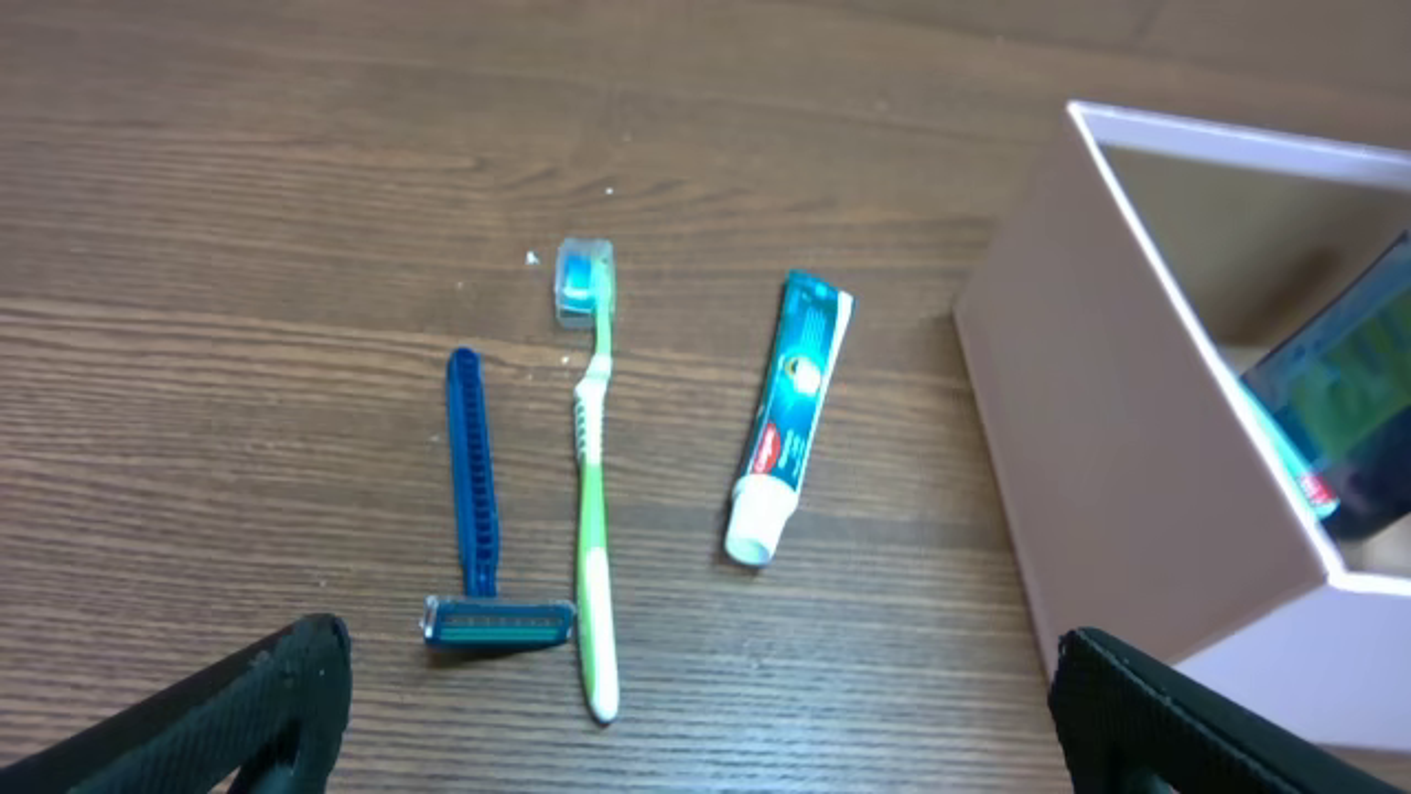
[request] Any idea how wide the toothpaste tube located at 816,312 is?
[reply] 20 mm
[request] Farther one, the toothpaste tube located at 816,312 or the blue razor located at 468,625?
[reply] the toothpaste tube
